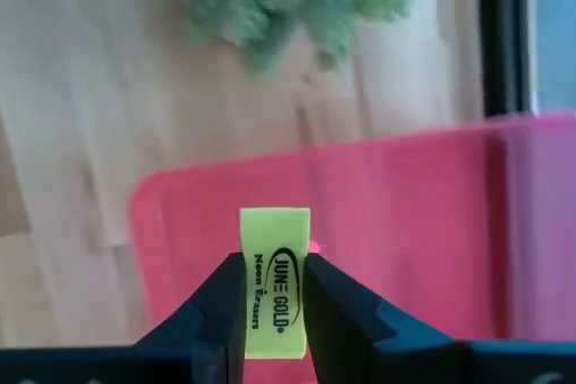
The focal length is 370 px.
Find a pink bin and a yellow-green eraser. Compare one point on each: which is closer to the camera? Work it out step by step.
Pink bin: pixel (449, 207), depth ≈ 27.7 cm
Yellow-green eraser: pixel (274, 226), depth ≈ 10.0 cm
Depths: 10.0 < 27.7
Closer to the camera: yellow-green eraser
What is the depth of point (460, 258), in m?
0.285
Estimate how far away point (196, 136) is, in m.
0.241
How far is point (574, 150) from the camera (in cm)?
27.0
